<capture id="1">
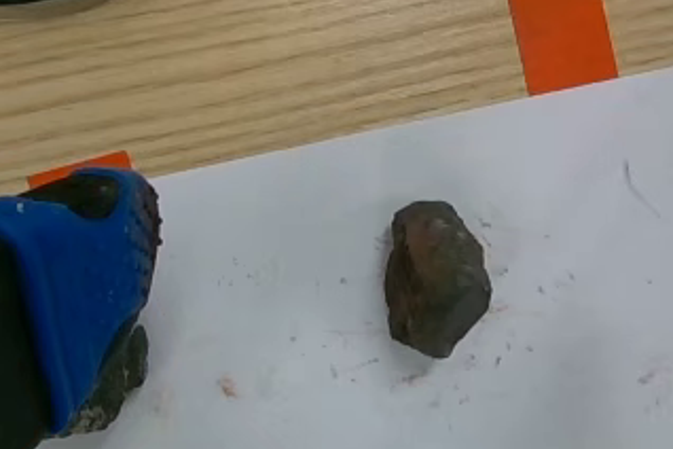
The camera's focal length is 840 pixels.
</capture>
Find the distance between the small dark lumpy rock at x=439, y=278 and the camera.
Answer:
0.150 m
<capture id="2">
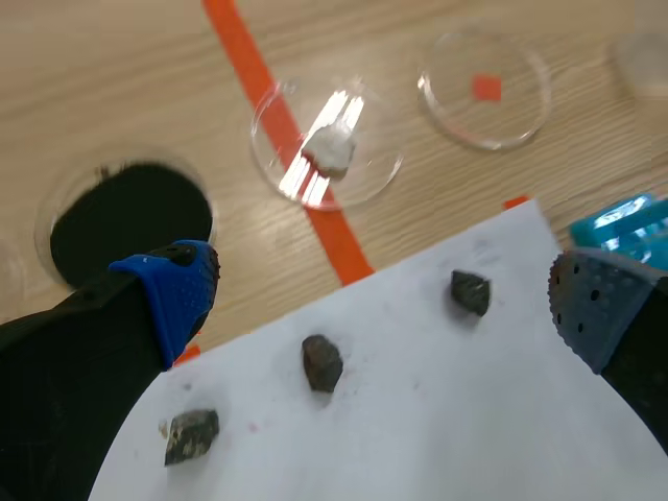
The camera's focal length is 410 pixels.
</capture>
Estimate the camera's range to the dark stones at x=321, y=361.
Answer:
0.197 m
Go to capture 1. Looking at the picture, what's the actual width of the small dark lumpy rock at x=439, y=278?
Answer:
0.021 m
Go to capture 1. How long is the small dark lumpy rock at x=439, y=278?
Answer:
0.030 m
